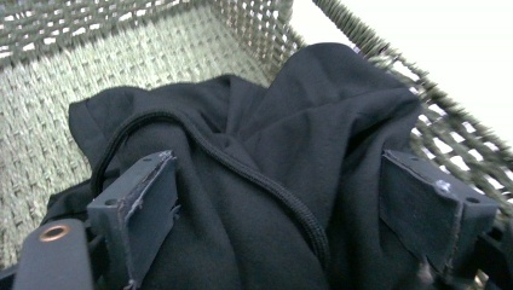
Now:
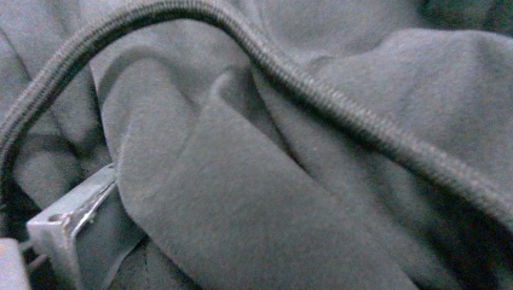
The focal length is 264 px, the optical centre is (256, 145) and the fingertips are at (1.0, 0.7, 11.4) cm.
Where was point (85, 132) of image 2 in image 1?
[148, 173]
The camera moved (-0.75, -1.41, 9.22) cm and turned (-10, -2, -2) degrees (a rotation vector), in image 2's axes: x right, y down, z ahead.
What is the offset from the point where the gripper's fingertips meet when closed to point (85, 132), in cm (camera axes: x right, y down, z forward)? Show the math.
Match in image 1: (148, 173)
Lens distortion: small
Without the rotation = (148, 173) rotated by (10, 2, 2) degrees = (159, 123)
Disparity in x = 159 - 85 = 74 px
Pixels from centre = 159 - 256 = -97 px
Depth = (focal length * move right - pixels from centre * move ahead) / disparity = (264 * (-0.75) - (-97) * 9.22) / 74 = (-198 - (-894.34)) / 74 = 696.34 / 74 = 9.4 cm
Right of the camera = (x - centre x) * depth / focal length = (85 - 256) * 9.4 / 264 = -6.1 cm
Down from the camera = (y - centre y) * depth / focal length = (132 - 145) * 9.4 / 264 = -0.5 cm
From the fingertips = (right, down, depth) - fingertips = (-6.1, -0.5, 9.4) - (1.0, 0.7, 11.4) = (-7.1, -1.2, -2.0) cm
Would the fingertips close on that exact spot? no
